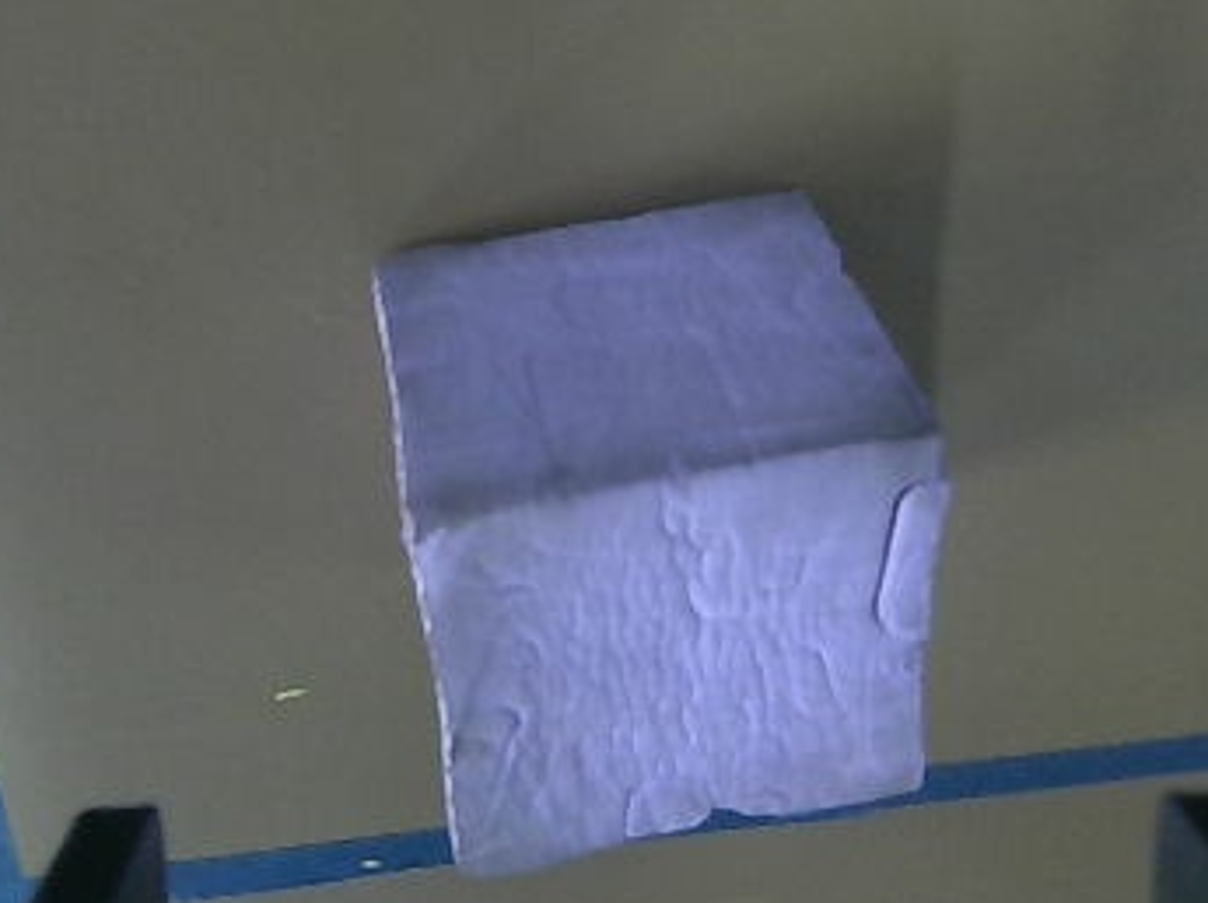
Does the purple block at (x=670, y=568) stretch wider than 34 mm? yes
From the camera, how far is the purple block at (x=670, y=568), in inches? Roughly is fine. 7 in
